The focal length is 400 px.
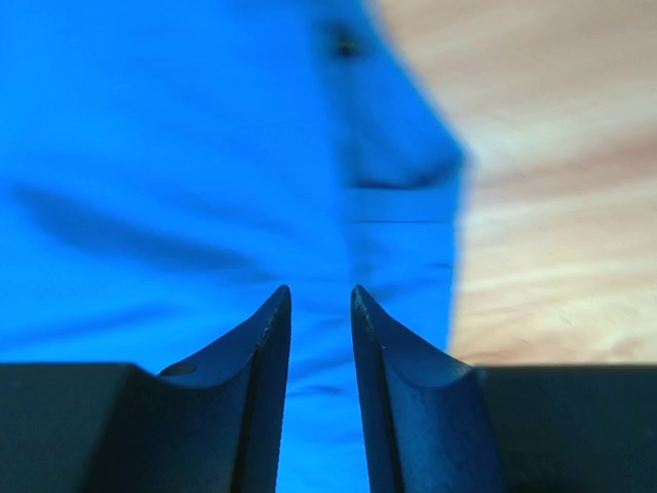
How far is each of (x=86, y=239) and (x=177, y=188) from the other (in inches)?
2.47

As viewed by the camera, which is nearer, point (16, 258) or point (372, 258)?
point (372, 258)

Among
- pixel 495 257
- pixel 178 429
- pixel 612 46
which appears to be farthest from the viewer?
pixel 495 257

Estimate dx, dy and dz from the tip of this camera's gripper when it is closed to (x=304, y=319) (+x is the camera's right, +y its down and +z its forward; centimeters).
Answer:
(-0.9, 2.0, 6.5)

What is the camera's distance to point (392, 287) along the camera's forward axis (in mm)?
200

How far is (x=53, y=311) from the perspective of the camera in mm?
231

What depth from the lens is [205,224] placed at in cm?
19.6

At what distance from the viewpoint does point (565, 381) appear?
0.109 feet

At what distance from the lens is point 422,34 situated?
6.25 inches

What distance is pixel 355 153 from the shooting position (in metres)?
0.170

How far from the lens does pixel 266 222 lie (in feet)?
0.631

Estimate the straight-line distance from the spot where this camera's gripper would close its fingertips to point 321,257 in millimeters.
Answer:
47

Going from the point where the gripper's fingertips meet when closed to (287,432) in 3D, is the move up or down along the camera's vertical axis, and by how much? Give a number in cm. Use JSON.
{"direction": "down", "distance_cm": 9.6}

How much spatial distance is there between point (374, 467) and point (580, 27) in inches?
6.77

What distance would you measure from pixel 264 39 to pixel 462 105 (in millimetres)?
86

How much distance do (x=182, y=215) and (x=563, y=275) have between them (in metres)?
0.187

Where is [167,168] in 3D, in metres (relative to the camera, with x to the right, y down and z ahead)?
(-0.074, -0.036, 0.187)

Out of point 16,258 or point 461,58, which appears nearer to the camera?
point 461,58

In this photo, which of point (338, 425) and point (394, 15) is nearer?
point (394, 15)

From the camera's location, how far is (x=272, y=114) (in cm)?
17.0

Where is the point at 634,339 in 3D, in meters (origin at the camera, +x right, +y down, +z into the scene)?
(0.155, 0.047, 0.196)

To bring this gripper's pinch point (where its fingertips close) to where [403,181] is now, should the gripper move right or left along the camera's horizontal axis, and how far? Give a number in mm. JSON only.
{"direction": "right", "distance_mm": 37}

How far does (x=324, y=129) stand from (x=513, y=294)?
121mm

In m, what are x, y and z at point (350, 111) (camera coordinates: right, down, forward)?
(0.011, -0.055, 0.163)

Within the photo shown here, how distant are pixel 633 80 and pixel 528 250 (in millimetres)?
79

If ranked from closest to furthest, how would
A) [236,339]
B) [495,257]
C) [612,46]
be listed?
1. [236,339]
2. [612,46]
3. [495,257]

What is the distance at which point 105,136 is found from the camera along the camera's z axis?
18.4cm
